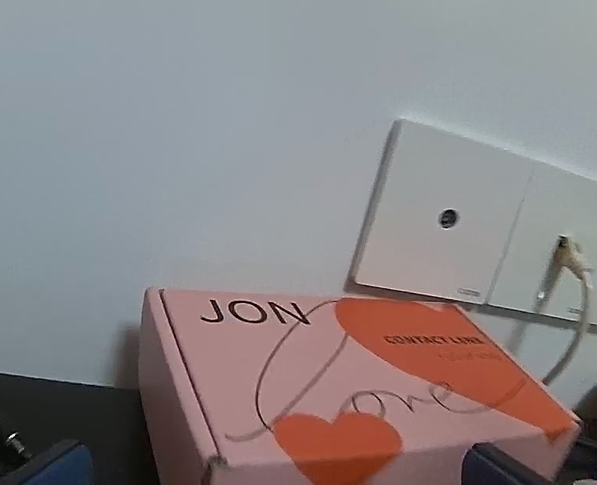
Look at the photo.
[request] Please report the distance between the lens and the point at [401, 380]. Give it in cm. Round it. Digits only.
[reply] 23
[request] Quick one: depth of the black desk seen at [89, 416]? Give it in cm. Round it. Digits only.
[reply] 25
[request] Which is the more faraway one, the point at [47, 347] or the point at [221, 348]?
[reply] point at [47, 347]
